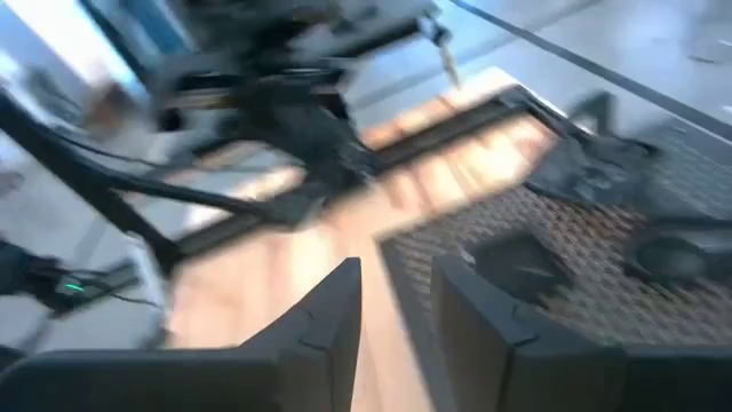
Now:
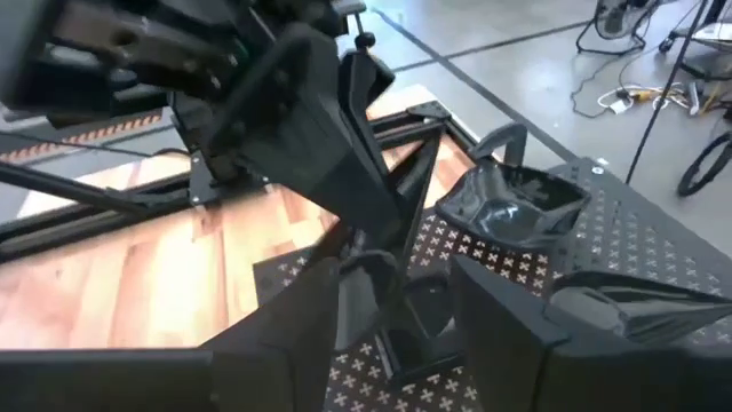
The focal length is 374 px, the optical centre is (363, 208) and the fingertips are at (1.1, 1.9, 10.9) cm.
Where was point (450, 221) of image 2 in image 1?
[535, 190]
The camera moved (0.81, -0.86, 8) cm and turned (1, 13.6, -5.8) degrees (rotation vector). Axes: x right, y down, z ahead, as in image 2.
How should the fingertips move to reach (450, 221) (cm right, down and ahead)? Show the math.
Same point in image 1: (535, 190)
Lens distortion: small, but there's too little parallax to triangulate reliably
Depth by eye ≈ 27.5 cm
Right of the camera = (x - centre x) × depth / focal length = (450 - 363) × 27.5 / 374 = 6.4 cm
Down from the camera = (y - centre y) × depth / focal length = (221 - 208) × 27.5 / 374 = 1.0 cm
Offset = (right, down, depth) - fingertips = (6.4, 1.0, 27.5) - (1.1, 1.9, 10.9) = (5.3, -0.9, 16.6) cm
Between the fingers? no
